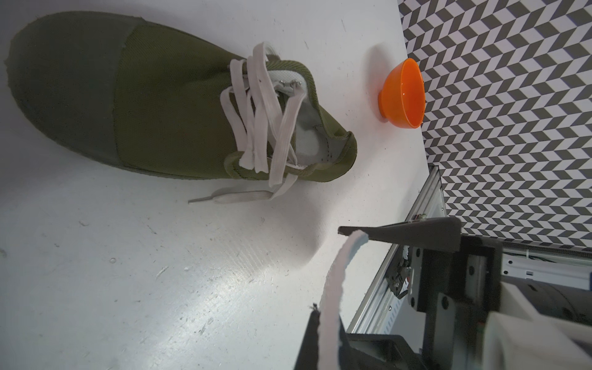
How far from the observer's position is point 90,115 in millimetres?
127

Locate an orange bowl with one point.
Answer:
(403,93)

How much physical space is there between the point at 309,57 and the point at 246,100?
18.7 cm

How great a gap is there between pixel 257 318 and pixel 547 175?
71.3 centimetres

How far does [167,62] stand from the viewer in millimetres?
146

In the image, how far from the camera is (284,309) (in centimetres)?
26.7

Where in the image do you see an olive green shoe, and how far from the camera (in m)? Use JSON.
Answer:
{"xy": [166, 96], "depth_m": 0.150}

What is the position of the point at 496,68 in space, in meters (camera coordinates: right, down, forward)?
(0.404, -0.255, 0.445)

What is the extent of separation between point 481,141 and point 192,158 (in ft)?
2.204

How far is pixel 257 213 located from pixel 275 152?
11.3 cm

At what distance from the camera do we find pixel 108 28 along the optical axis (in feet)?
0.424

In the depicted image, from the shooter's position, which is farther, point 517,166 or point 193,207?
point 517,166

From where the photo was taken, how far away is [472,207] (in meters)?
0.670

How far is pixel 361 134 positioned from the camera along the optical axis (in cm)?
38.5

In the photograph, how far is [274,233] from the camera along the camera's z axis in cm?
25.5

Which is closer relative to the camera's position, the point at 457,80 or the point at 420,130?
the point at 457,80

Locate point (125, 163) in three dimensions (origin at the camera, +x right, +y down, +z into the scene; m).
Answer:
(-0.123, -0.019, 0.139)

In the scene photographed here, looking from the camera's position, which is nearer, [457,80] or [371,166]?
[371,166]

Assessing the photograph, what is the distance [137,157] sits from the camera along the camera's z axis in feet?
0.464
